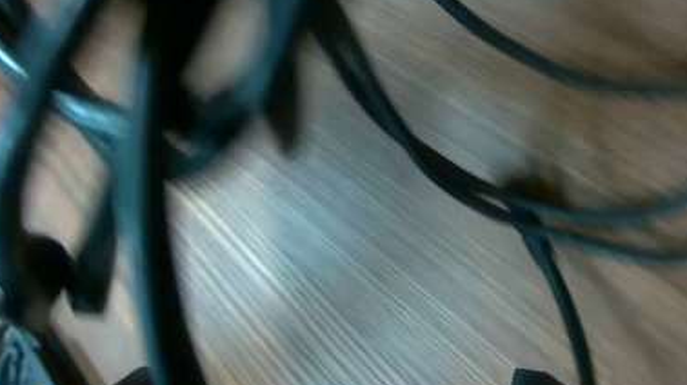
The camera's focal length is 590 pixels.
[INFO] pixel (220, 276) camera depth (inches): 14
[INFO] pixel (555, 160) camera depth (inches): 9
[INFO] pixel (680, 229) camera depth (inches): 8
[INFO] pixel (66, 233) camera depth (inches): 19
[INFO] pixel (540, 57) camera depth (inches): 9
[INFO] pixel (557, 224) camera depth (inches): 9
